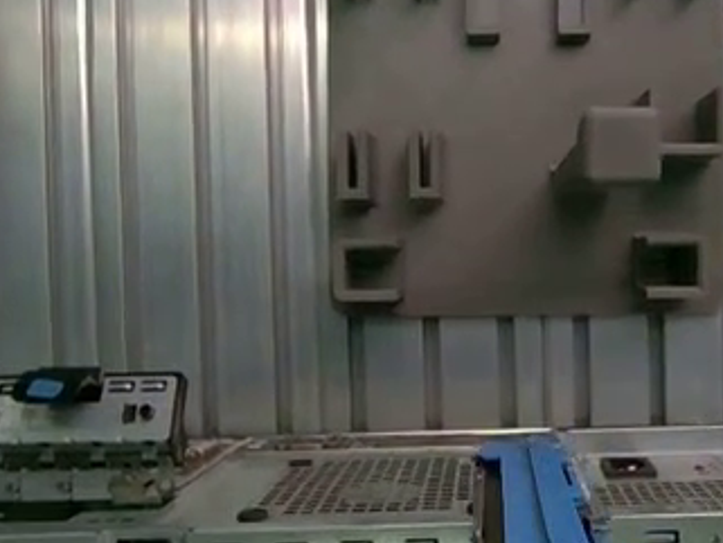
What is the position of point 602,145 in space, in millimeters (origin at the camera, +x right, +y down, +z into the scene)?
(88, -46, 318)

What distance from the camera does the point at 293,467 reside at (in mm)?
399

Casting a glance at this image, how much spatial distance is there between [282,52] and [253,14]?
26 mm

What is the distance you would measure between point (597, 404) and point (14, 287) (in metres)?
0.316

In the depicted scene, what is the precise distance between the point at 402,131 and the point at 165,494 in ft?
0.700

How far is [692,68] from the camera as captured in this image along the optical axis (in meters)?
0.444

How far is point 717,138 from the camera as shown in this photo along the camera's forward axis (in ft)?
1.343

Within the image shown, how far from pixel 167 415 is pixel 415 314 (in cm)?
15.4

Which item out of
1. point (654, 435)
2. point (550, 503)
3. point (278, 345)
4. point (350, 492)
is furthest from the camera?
point (278, 345)

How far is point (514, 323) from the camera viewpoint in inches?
18.30

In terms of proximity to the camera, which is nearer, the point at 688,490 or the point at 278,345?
the point at 688,490

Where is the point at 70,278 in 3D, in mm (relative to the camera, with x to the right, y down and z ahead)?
(-152, 4, 499)

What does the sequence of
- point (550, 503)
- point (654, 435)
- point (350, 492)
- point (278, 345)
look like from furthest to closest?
1. point (278, 345)
2. point (654, 435)
3. point (350, 492)
4. point (550, 503)

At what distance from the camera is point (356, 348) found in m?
0.478

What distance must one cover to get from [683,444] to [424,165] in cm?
19.6

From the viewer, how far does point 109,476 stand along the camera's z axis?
1.193 feet

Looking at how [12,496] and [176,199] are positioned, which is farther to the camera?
[176,199]

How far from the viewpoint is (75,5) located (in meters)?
0.499

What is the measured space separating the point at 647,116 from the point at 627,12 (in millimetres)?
156

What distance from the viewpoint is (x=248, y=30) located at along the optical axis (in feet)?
1.594

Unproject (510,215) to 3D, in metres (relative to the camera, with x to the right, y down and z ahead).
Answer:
(0.077, -0.029, 0.457)

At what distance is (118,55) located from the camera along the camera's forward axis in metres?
0.496

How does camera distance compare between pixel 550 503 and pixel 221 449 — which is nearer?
pixel 550 503
